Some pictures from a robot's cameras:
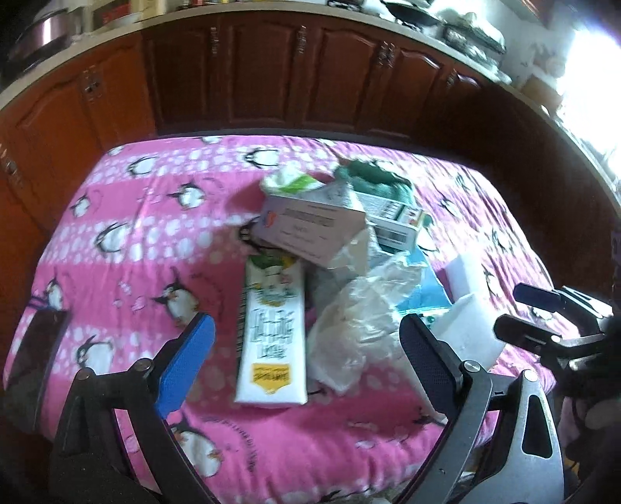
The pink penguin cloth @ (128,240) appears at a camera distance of 22 cm.
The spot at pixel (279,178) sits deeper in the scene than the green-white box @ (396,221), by 6 cm.
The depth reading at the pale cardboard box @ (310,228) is 19 cm.
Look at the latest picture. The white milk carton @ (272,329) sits 16 cm from the camera.
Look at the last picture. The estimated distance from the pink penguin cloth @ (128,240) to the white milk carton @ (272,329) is 20 cm.
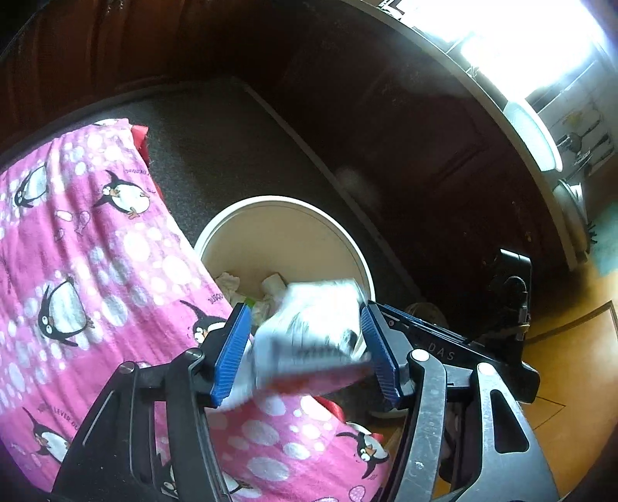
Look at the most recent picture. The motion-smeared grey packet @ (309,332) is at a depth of 11 cm.
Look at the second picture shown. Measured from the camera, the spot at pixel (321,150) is 104 cm away.
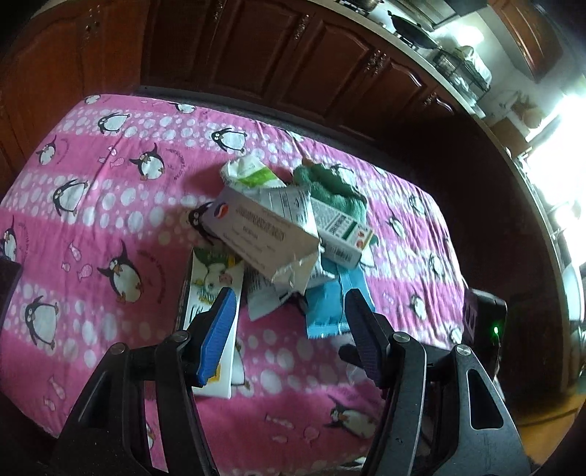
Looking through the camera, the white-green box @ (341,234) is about 22 cm away.
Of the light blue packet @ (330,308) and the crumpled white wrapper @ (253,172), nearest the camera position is the light blue packet.
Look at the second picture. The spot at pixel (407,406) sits 6 cm from the camera.
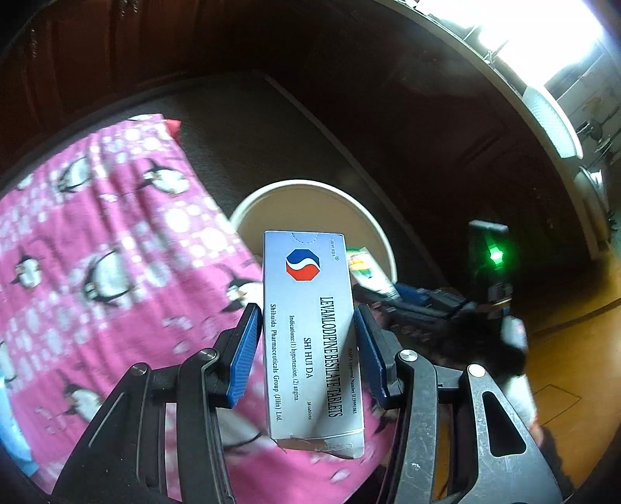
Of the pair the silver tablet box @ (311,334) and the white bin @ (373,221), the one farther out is the white bin.
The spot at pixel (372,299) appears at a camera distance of 21 cm.
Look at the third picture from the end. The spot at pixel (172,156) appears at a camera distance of 78 cm.
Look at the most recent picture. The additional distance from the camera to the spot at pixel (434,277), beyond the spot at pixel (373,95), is 23 cm.
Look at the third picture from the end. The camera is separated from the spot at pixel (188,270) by 16 cm.
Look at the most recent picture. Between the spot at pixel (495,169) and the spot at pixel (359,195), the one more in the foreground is the spot at pixel (495,169).
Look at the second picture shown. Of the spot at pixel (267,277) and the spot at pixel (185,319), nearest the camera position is the spot at pixel (185,319).
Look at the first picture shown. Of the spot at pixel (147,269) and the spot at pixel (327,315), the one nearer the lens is the spot at pixel (327,315).
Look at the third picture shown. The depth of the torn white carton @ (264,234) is 18 cm.
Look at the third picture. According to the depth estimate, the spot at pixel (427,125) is 115 cm from the camera.
